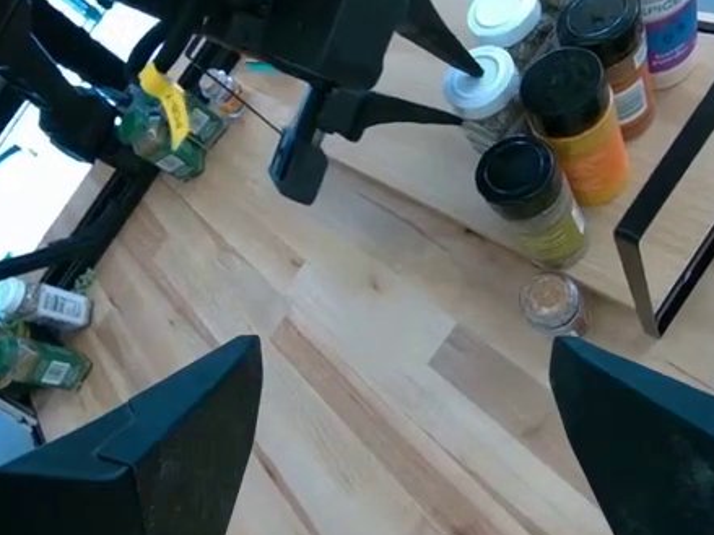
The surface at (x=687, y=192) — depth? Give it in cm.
33.4 centimetres
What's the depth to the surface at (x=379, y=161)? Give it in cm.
48.3 centimetres
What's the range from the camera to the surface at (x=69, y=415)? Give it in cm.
68.1 centimetres
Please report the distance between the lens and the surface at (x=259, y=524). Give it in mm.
472 millimetres
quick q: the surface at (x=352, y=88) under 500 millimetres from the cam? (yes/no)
yes
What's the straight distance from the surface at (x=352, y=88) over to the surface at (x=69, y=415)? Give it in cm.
64.4 centimetres
